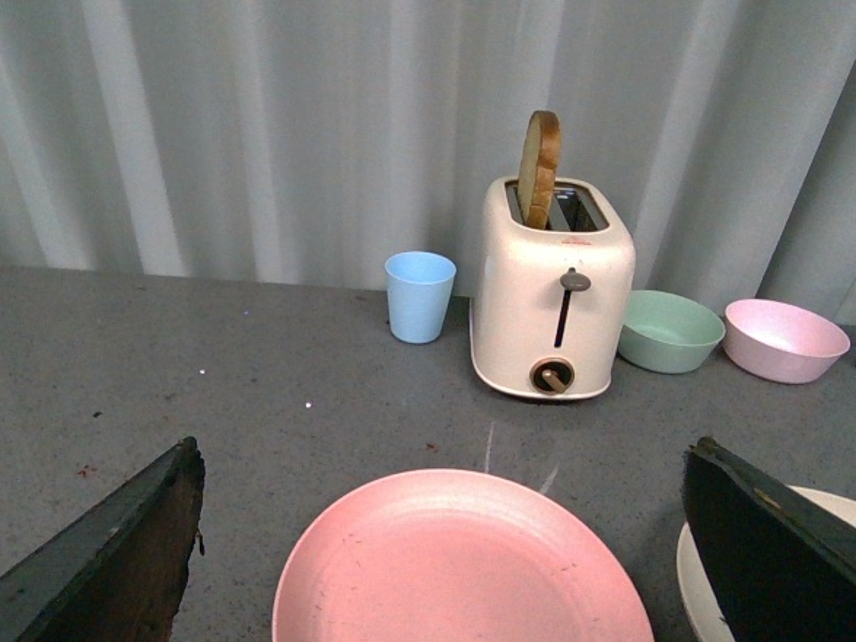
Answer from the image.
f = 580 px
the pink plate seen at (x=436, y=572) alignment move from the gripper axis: 0.02 metres to the right, then 0.27 metres down
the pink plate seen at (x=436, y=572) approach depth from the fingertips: 0.19 metres
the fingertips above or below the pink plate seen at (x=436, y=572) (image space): above
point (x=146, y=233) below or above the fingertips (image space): above
